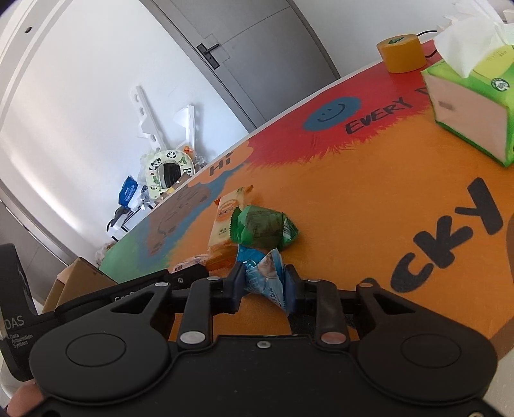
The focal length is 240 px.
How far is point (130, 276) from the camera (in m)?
0.35
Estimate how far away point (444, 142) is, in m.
0.16
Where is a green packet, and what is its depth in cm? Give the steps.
Pixel: (256, 226)
Endpoints: (230, 221), (296, 236)
Span in the image = sqrt((296 - 230)^2 + (236 - 221)^2) = 68 px
Real span ≈ 5.4 cm
Depth = focal length * real span / span in the image = 240 * 5.4 / 68 = 19.1 cm
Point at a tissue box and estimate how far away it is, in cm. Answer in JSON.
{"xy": [459, 112], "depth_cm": 13.0}
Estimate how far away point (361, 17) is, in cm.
75.9
